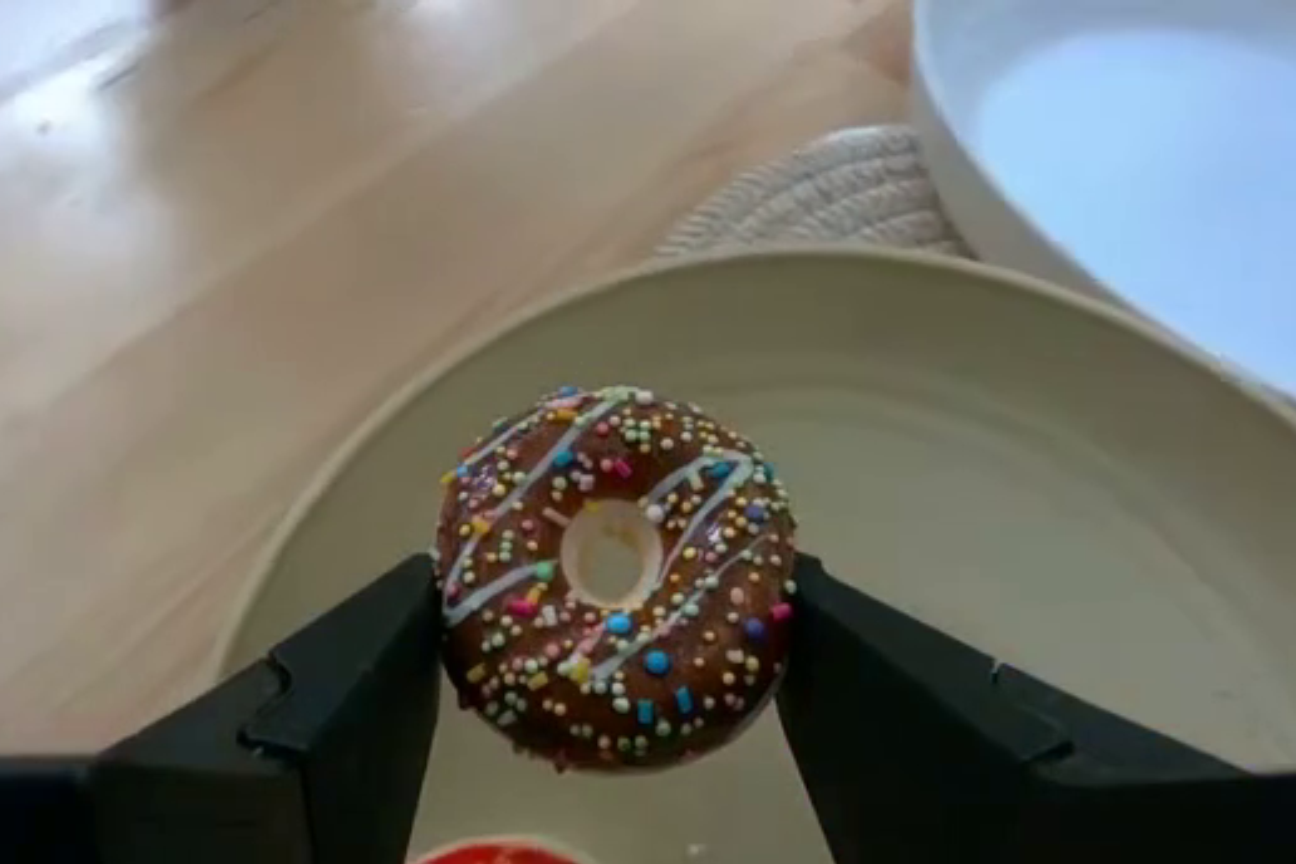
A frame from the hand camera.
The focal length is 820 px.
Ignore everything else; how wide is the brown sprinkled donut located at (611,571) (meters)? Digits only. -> 0.041
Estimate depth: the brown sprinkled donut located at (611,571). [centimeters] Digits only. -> 10.1
